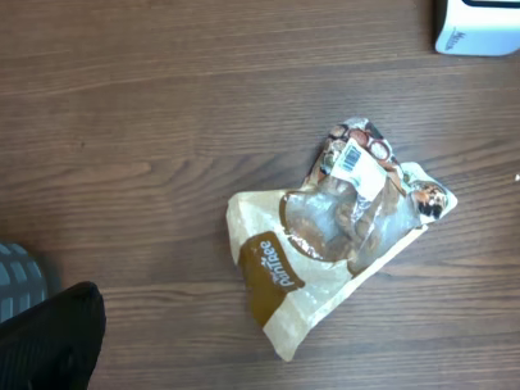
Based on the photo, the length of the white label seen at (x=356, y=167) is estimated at 4.8 centimetres.
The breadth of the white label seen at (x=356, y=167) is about 2.9 centimetres.
